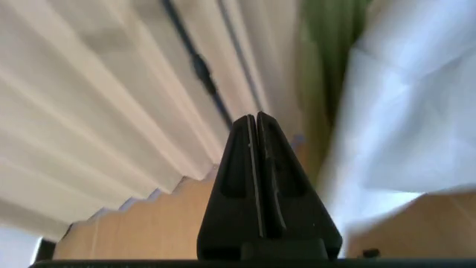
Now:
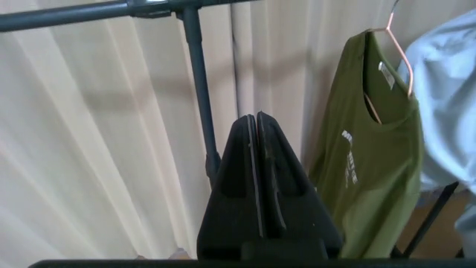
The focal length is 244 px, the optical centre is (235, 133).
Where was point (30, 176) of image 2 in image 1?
[73, 124]
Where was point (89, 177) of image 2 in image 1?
[120, 118]
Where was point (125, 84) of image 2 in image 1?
[116, 20]
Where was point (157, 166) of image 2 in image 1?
[173, 96]
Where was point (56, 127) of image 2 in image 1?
[76, 77]
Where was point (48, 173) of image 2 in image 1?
[85, 119]
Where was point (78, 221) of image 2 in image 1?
[125, 157]
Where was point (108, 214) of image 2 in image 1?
[147, 148]
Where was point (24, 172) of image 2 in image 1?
[67, 121]
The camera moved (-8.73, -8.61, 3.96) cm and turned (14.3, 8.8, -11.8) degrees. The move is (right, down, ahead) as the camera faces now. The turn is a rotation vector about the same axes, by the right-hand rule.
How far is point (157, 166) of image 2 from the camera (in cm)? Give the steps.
Same point in image 1: (173, 96)
Lens distortion: small
With the camera's turn undone = (173, 96) rotated by (-14.3, -8.8, 11.8) degrees = (135, 140)
Disparity in y = 140 − 166 = -26 px
Pixels from centre = 140 − 133 = 7 px
Depth = (focal length × move down − pixels from centre × move ahead) ÷ disparity = (244 × (-8.61) − 7 × 3.96) ÷ (-26) = (-2100.84 − 27.72) ÷ (-26) = -2128.56 ÷ (-26) = 81.9 cm
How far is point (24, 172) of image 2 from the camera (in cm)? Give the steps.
Same point in image 1: (67, 121)
Lens distortion: small
With the camera's turn undone = (67, 121) rotated by (-14.3, -8.8, 11.8) degrees = (5, 141)
Disparity in y = 141 − 172 = -31 px
Pixels from centre = 141 − 133 = 8 px
Depth = (focal length × move down − pixels from centre × move ahead) ÷ disparity = (244 × (-8.61) − 8 × 3.96) ÷ (-31) = (-2100.84 − 31.68) ÷ (-31) = -2132.52 ÷ (-31) = 68.8 cm
